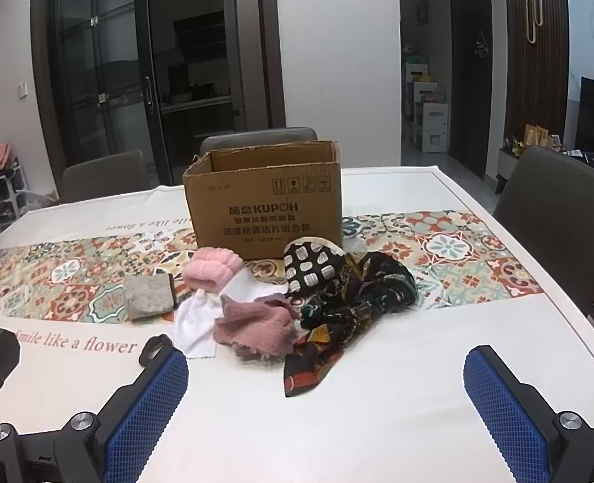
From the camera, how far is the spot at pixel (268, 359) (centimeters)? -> 36.1
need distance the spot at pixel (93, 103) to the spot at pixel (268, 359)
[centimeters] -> 206.1
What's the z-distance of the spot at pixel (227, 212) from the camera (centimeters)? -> 50.0
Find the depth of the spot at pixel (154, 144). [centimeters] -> 179.8
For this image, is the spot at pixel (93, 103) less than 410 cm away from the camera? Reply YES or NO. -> YES.
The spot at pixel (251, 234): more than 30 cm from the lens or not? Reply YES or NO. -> YES.
